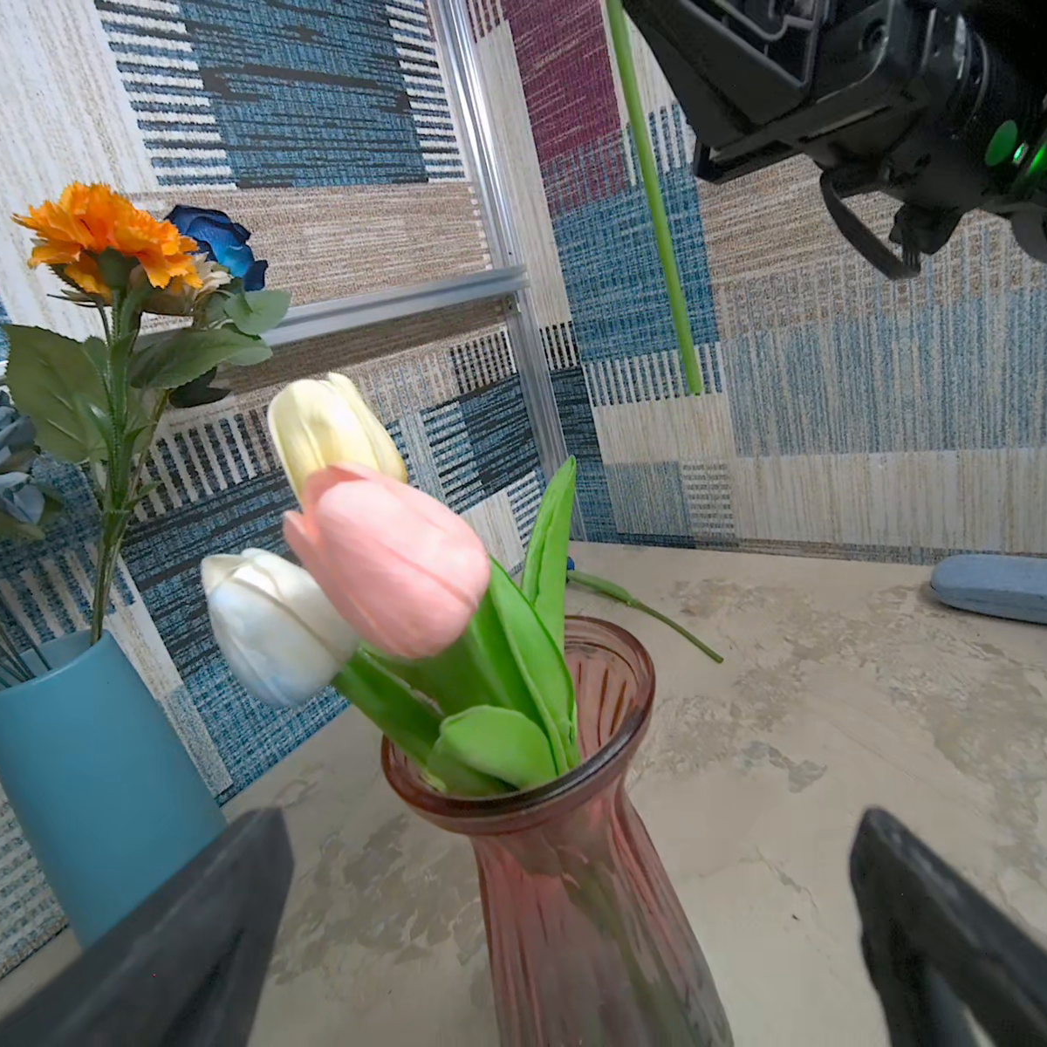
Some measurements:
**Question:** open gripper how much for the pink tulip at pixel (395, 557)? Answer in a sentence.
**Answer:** To fit around the pink tulip at pixel (395, 557), the fingers should spread 1.6 inches.

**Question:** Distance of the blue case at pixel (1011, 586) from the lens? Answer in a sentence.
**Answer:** From where the picture was taken, the blue case at pixel (1011, 586) is about 19.9 inches away.

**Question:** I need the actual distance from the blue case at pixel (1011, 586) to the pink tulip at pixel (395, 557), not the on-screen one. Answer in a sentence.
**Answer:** In the real scene, the blue case at pixel (1011, 586) and the pink tulip at pixel (395, 557) are separated by 22.5 inches, point to point.

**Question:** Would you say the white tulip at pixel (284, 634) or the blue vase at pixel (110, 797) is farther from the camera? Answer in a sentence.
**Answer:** Depth comparison of the white tulip at pixel (284, 634) and the blue vase at pixel (110, 797): the farther is the blue vase.

